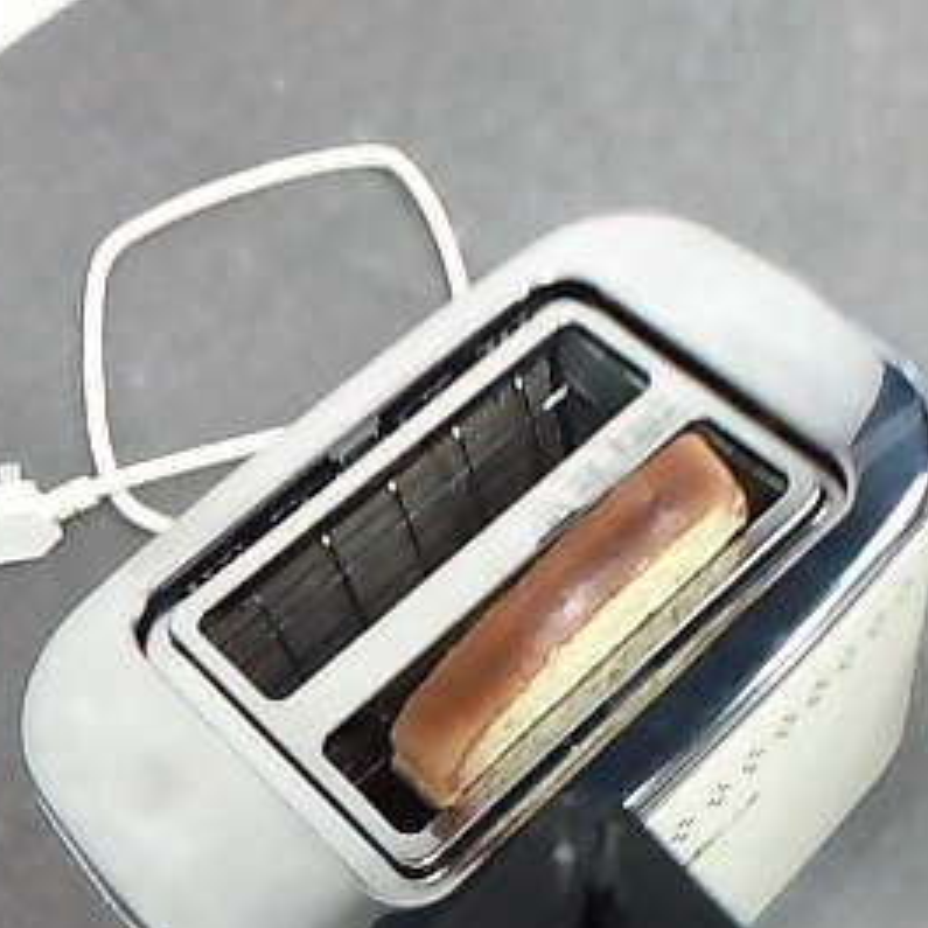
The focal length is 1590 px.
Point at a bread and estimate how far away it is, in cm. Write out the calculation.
Position in the image: (670, 520)
Endpoints: (400, 774), (722, 464)
Span in the image = √((722 - 400)² + (774 - 464)²) = 447 px
Actual span ≈ 10.7 cm
Depth = focal length · actual span / span in the image = 1590 · 10.7 / 447 = 38.1 cm
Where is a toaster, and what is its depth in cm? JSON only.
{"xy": [218, 695], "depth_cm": 40.5}
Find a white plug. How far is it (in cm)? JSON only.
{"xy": [15, 520], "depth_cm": 64.3}
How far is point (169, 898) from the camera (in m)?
0.375
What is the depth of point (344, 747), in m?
0.397
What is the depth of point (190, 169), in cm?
77.2
